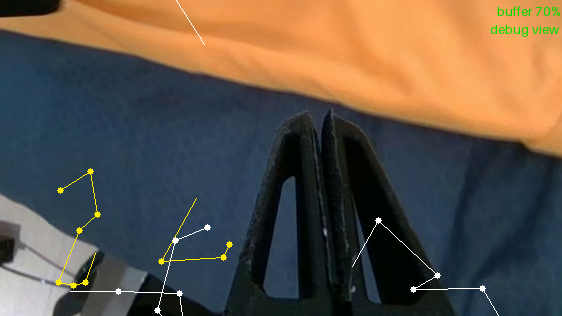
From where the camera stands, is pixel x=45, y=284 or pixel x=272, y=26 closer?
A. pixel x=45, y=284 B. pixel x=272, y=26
B. pixel x=272, y=26
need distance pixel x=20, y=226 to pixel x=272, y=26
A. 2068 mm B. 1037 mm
B. 1037 mm
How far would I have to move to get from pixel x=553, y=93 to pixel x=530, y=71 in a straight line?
12 mm
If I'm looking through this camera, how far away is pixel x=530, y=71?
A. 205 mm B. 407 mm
A. 205 mm
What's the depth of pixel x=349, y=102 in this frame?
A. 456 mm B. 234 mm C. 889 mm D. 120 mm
B. 234 mm
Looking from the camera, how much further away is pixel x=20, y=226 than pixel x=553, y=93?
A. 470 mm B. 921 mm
B. 921 mm
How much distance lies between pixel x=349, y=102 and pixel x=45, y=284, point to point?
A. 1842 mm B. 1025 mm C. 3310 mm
B. 1025 mm
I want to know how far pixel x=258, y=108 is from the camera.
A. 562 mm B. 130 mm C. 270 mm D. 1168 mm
C. 270 mm
